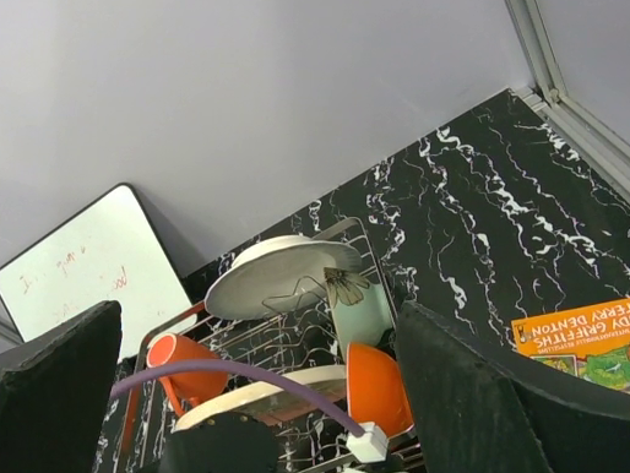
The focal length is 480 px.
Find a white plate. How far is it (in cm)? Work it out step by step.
Position in the image: (276, 277)
Endpoints: (208, 291), (359, 257)
Span in the image = sqrt((359 - 208)**2 + (291 - 257)**2) = 155 px
Physical span ~ 18.9 cm
Distance from the camera = focal length * physical span / span in the image = 480 * 18.9 / 155 = 58.5 cm
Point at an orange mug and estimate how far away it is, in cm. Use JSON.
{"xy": [197, 387], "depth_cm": 67.9}
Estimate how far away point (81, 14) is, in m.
0.693
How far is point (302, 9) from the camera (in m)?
0.696
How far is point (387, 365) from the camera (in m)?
0.459
